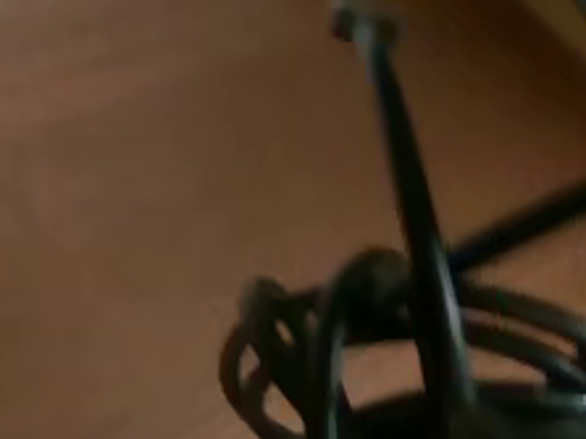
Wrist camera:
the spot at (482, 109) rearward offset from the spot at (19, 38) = 8.9 inches
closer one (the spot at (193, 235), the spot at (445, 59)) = the spot at (193, 235)
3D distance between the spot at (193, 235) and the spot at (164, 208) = 1.2 inches
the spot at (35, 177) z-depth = 23.9 inches
